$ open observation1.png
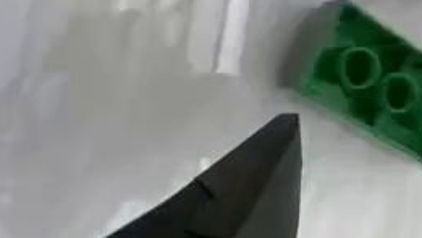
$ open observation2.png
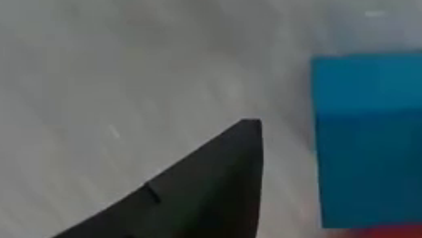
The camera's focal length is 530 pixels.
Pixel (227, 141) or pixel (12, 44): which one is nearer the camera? Pixel (227, 141).
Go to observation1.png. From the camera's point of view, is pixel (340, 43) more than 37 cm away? No.
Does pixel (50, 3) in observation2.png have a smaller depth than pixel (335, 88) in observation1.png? Yes.
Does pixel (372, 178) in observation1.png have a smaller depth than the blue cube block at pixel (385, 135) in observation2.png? No.
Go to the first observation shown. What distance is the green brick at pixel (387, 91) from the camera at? 16.3 cm.
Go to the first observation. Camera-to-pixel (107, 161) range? 17.0 cm.
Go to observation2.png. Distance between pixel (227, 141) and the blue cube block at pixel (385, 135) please 3.3 cm.
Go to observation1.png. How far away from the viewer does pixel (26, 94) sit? 16.5 cm.
